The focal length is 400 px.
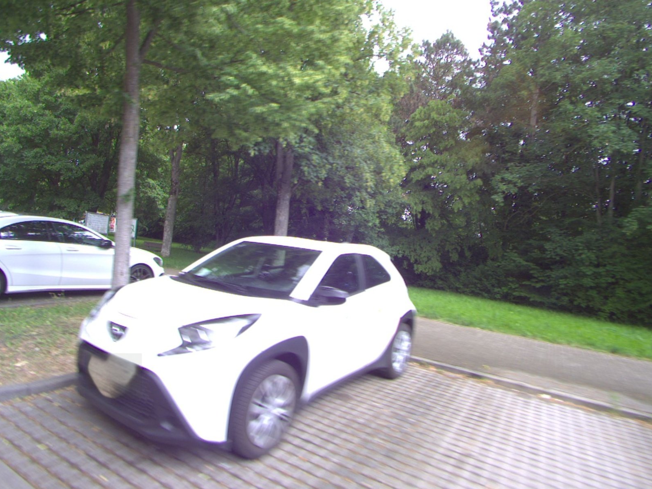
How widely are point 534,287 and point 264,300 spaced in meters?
23.2

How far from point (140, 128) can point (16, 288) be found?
330 centimetres

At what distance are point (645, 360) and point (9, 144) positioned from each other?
88.1ft

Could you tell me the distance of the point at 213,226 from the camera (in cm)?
3244

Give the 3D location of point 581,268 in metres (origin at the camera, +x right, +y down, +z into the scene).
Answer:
(11.09, 1.03, 17.97)

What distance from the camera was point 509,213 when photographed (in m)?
25.9

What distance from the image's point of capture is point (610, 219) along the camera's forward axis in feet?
63.2

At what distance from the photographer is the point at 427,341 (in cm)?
666

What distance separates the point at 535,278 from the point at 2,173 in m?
29.5

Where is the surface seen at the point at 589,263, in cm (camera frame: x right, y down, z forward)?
(1117, 78, 1757)

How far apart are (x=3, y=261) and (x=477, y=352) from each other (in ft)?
24.5

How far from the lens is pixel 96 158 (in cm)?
2218

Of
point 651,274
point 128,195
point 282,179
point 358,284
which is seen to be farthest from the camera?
point 651,274

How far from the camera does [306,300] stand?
3158 millimetres

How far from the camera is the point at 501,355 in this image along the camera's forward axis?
20.7ft

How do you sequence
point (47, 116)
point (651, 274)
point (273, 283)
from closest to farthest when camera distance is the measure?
point (273, 283) → point (651, 274) → point (47, 116)

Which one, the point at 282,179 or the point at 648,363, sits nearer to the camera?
the point at 648,363

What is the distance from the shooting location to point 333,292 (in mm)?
3292

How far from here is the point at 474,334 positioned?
768 cm

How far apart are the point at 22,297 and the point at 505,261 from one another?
20933 millimetres

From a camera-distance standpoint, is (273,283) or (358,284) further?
(273,283)

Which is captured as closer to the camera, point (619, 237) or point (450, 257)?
point (619, 237)

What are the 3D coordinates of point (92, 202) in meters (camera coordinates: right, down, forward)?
(-14.19, -2.45, 23.89)
